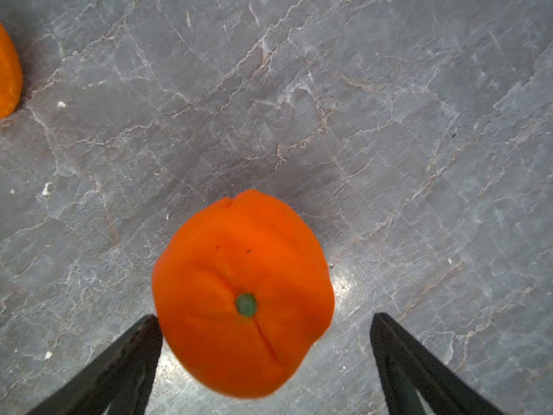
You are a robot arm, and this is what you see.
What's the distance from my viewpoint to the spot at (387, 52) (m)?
The spot at (387, 52) sits about 0.134 metres away.
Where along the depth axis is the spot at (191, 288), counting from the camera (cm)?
It's roughly 7.5 centimetres from the lens.
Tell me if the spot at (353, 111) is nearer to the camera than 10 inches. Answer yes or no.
yes
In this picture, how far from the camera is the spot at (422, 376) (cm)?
6.8 centimetres or so.
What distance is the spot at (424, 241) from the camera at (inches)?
Approximately 5.7 inches.
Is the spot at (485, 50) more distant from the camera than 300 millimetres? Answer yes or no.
no
